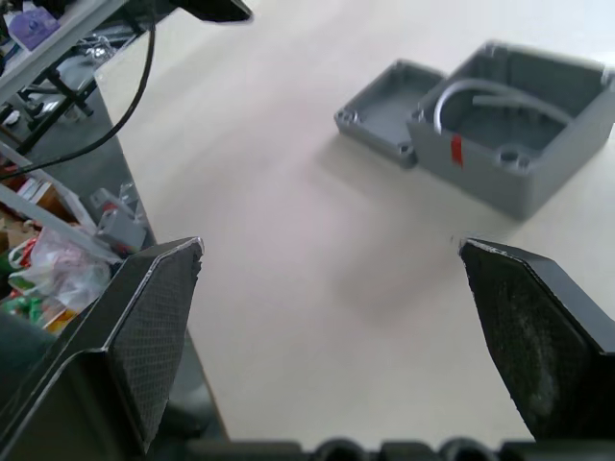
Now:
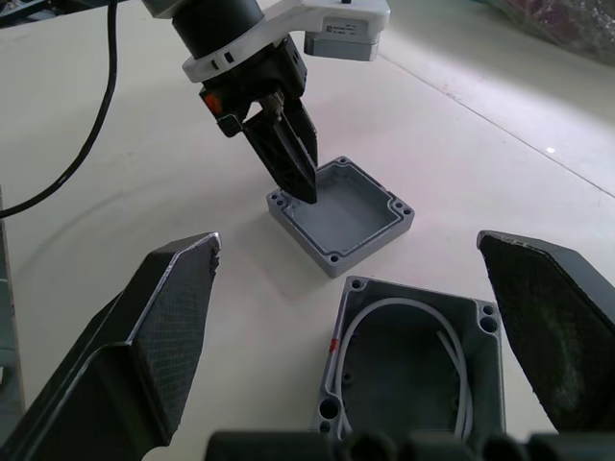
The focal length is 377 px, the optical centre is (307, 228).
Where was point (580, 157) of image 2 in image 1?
out of view
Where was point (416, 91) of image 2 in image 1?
out of view
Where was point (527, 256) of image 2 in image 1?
on the gripper
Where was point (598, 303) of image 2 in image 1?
on the gripper
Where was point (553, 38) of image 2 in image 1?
out of view
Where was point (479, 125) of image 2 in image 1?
out of view
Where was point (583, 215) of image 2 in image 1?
out of view
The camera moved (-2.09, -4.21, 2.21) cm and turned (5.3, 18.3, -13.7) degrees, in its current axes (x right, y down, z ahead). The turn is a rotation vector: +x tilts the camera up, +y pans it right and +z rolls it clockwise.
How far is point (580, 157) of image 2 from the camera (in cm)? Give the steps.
In image 1: out of view, so can't triangulate
Estimated depth ≈ 30.2 cm
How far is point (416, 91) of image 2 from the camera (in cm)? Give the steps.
In image 1: out of view, so can't triangulate
Estimated depth ≈ 37.4 cm
